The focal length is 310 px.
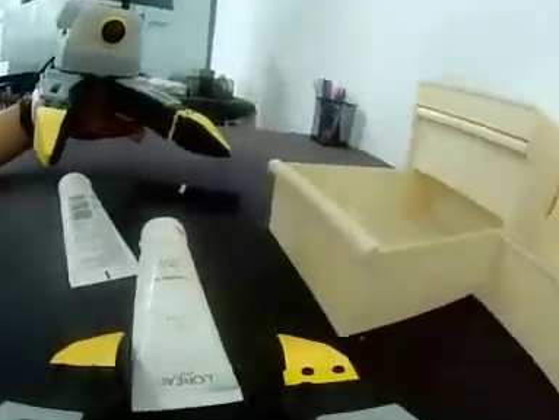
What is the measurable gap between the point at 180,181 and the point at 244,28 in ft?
4.709

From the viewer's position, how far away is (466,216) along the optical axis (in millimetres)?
222

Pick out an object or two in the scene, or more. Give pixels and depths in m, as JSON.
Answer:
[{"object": "pale cream drawer", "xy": [383, 257], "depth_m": 0.136}]

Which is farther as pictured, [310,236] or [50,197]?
[50,197]

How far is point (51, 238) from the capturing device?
17.0 centimetres

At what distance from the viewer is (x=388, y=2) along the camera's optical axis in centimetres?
51.2

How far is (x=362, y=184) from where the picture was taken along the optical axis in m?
0.266

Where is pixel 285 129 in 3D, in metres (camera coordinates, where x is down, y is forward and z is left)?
(-0.279, 1.052, -0.026)

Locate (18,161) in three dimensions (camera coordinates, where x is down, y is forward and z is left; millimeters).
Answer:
(-60, 279, 320)

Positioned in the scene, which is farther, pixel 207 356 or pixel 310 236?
pixel 310 236

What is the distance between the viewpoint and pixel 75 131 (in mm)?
234

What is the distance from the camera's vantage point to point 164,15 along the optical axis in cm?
194.3

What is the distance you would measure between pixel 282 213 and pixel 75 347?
0.171 m

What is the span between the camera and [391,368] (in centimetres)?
13.7

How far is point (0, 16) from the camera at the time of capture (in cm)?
140.2

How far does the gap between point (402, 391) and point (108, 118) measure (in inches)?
11.84

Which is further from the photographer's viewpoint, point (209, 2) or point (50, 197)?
point (209, 2)

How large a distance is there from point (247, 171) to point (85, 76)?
22.4 centimetres
